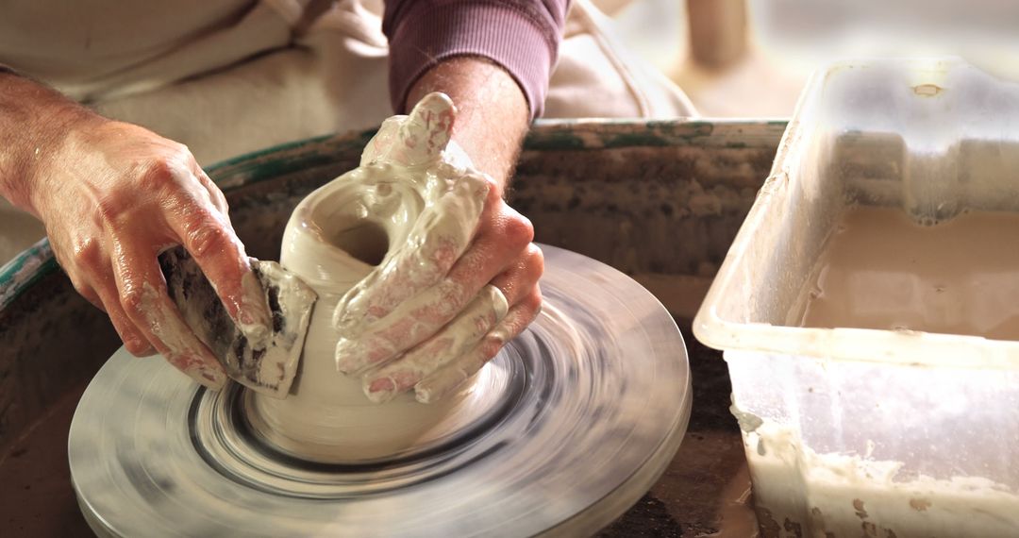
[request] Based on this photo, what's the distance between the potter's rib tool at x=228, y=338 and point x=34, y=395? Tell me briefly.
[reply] Approximately 22.3 cm.
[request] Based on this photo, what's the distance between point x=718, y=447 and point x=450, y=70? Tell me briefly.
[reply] Approximately 41.5 cm.
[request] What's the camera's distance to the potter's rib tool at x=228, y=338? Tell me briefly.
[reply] Depth: 96.3 cm.
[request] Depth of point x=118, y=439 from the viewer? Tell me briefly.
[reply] 97.4 cm from the camera.
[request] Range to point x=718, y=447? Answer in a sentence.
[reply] The depth is 105.7 cm.
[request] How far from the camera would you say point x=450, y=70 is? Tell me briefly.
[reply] 130.5 cm or so.
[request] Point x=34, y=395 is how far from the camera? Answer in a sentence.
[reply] Its depth is about 111.2 cm.
